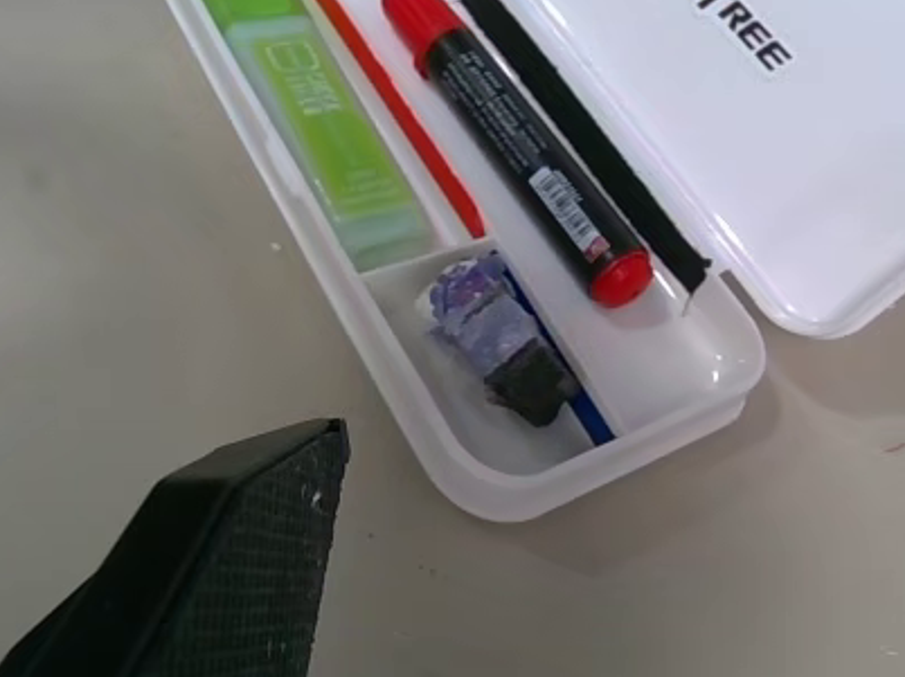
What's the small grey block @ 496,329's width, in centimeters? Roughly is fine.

approximately 2 cm

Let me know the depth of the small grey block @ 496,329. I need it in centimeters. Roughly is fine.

approximately 20 cm

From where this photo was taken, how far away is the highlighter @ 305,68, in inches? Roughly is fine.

approximately 9 in

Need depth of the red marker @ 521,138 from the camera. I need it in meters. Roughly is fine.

approximately 0.24 m

